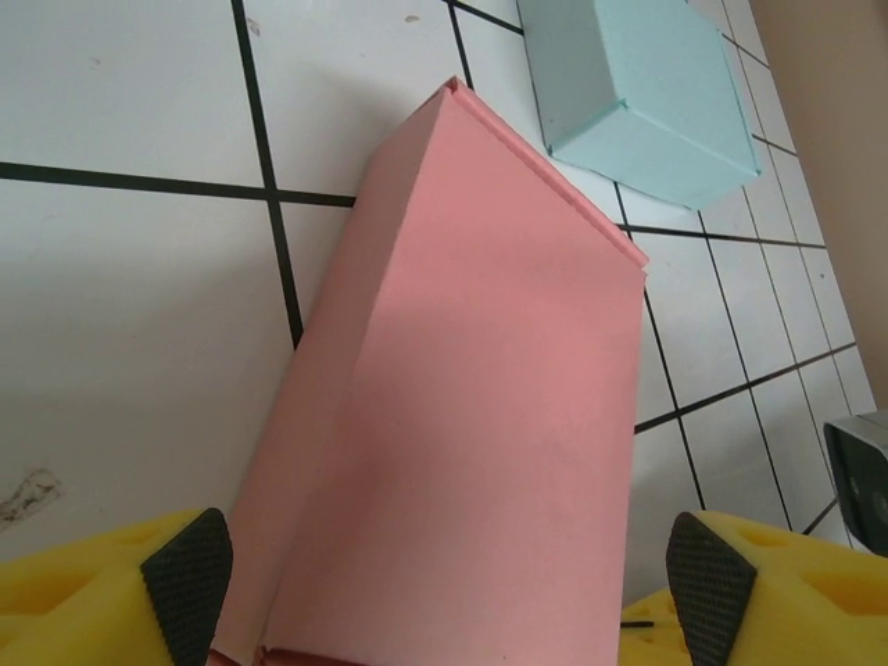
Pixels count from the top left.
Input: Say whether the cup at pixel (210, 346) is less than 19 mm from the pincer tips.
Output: no cup in view
